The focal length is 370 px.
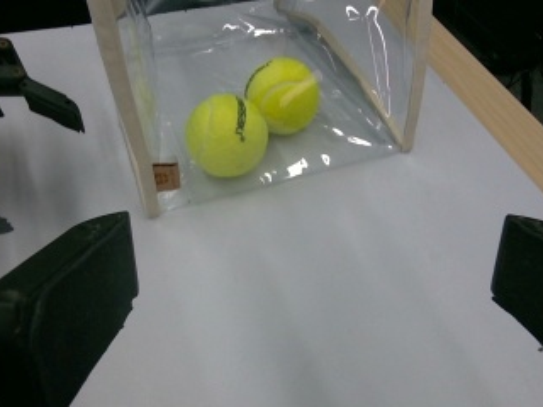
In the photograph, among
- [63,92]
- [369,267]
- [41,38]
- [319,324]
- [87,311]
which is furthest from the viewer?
[41,38]

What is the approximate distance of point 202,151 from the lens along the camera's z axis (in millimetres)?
285

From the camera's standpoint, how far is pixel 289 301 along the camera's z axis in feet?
0.890

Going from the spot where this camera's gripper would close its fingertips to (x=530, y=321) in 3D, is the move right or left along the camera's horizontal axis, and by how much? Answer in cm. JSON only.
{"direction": "right", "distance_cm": 4.4}

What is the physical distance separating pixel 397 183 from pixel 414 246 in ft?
0.206

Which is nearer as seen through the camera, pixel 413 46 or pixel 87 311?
pixel 87 311

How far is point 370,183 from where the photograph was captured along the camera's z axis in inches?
13.06

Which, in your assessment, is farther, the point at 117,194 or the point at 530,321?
the point at 117,194

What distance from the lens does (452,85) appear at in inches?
17.49

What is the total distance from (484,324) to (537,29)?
1.523m

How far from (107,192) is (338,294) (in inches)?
8.01

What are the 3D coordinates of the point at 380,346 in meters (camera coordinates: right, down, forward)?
(0.078, 0.102, 0.259)

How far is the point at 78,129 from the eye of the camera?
25.2cm

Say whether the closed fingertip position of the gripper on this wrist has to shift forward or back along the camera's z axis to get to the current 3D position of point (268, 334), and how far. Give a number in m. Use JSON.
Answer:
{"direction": "forward", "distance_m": 0.146}

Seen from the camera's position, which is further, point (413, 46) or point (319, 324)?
point (413, 46)

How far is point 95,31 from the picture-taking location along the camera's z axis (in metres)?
0.174

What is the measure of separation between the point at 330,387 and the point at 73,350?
21.6 cm

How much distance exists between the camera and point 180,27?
419mm

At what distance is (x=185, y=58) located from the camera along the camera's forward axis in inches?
15.78

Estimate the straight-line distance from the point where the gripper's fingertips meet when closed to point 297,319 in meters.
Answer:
0.171

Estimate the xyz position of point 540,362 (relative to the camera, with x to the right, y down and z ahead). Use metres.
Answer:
(0.195, 0.115, 0.260)

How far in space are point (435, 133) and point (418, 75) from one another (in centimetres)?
9.0

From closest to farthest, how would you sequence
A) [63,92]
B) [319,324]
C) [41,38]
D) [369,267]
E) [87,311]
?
[87,311] → [319,324] → [369,267] → [63,92] → [41,38]

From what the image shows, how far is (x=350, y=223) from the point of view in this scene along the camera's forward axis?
309mm

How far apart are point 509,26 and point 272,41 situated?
137.5 centimetres

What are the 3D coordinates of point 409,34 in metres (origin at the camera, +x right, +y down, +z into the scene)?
(0.115, -0.141, 0.302)

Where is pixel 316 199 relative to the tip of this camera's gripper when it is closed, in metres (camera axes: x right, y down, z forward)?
(0.027, -0.010, 0.207)
